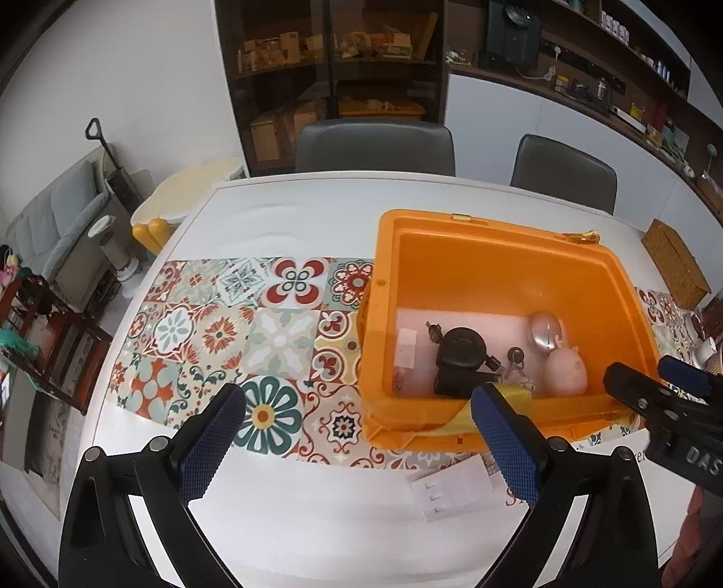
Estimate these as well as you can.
If I drew a straight line from the white table @ <280, 511> to the spot at pixel <531, 440>, how long would it be?
0.266 m
What is the true 3D distance from the spot at pixel <307, 201> to the spot at pixel <379, 327>?
0.434 m
the depth at the spot at pixel <512, 355>?
0.298 m
Which one is closer to the lens, the white table @ <280, 511> or the spot at pixel <307, 201>, in this image?
The white table @ <280, 511>
As seen in the photo, which lies farther from the camera: the spot at pixel <278, 261> or the spot at pixel <459, 533>?
The spot at pixel <278, 261>
i need the depth for the spot at pixel <379, 327>
0.181 m
Please report the distance between the lens and the spot at pixel <531, 440>.
0.068 m
what is distance of the spot at pixel <393, 381> to the camera
0.274 m
